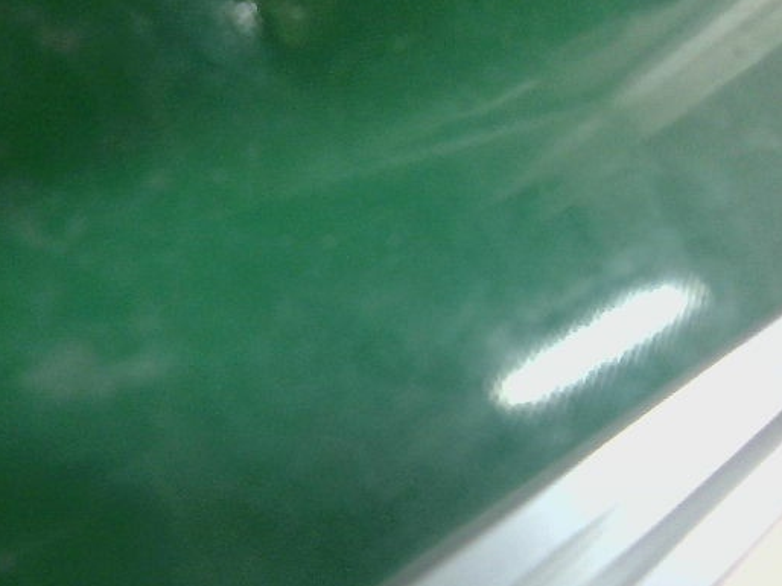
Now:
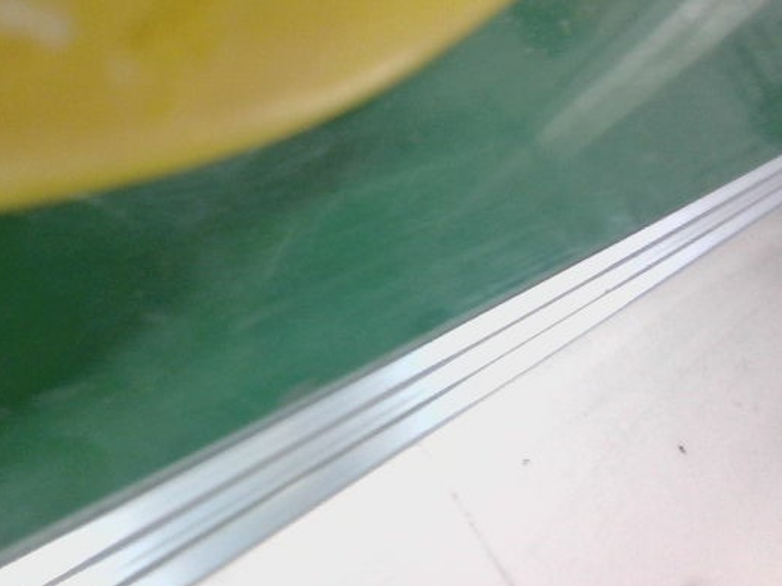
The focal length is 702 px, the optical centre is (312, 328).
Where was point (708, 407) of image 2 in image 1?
out of view
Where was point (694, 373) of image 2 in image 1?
out of view
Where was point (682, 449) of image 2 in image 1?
out of view
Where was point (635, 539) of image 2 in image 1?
out of view
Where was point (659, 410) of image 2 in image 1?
out of view
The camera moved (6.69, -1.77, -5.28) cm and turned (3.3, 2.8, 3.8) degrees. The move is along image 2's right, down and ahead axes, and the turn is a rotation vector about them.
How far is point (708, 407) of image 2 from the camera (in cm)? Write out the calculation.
In image 1: out of view, so can't triangulate
Depth: about 57.7 cm
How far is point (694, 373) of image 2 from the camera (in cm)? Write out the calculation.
In image 1: out of view, so can't triangulate
Depth: about 59.1 cm
